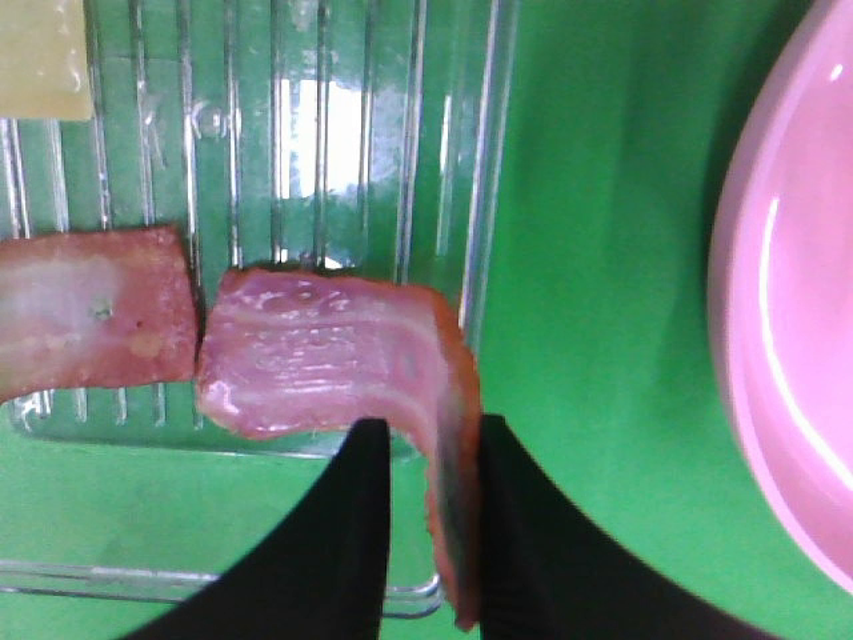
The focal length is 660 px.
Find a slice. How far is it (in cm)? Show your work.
Pixel: (96, 306)
Edges: (84, 234), (101, 386)
Size in pixels = √((101 - 84)² + (386 - 234)²) = 153 px
Physical size ≈ 4.2 cm
Distance = focal length × physical size / size in pixels = 660 × 4.2 / 153 = 18.1 cm
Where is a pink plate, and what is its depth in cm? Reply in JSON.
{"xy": [780, 287], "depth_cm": 17.1}
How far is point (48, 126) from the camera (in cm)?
16.4
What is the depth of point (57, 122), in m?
0.163
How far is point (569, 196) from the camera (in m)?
0.171
